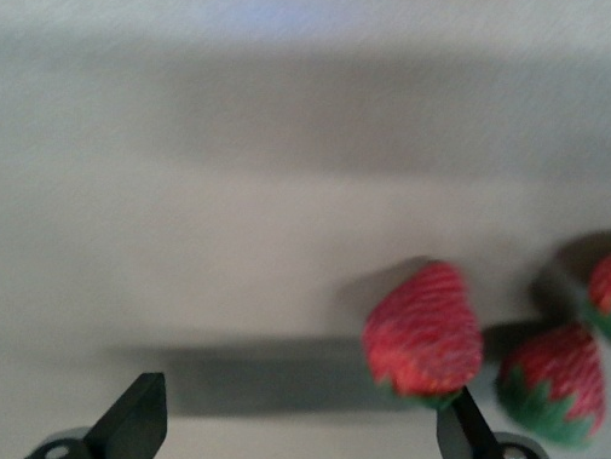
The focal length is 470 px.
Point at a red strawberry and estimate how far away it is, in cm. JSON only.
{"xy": [549, 384], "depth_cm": 13.5}
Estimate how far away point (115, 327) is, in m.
0.147
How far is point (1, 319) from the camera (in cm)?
14.5
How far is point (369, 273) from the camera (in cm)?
14.3
